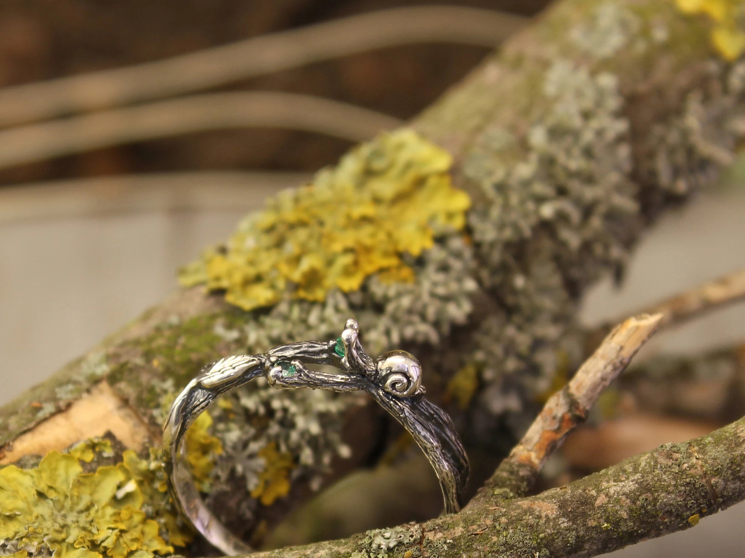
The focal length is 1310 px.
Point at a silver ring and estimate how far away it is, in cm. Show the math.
Pixel: (291, 372)
Edges: (163, 433), (446, 413)
Size in pixels = √((446 − 163)² + (433 − 413)²) = 284 px
Actual size ≈ 1.9 cm
Depth = focal length × actual size / size in pixels = 1310 × 1.9 / 284 = 8.8 cm
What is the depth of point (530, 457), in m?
0.087
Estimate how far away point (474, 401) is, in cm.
11.1
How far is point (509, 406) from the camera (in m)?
0.112
